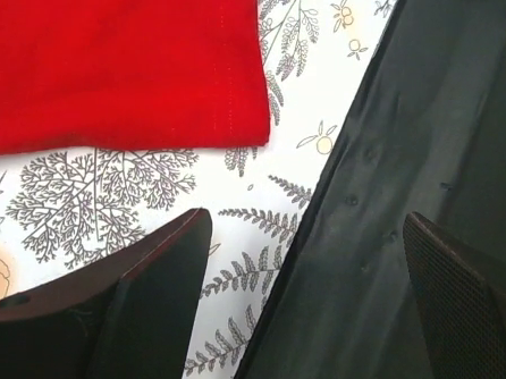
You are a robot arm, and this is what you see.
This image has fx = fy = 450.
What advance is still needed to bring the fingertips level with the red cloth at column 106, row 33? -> Roughly 0.080 m ahead of the tips.
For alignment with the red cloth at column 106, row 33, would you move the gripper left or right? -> The red cloth at column 106, row 33? left.
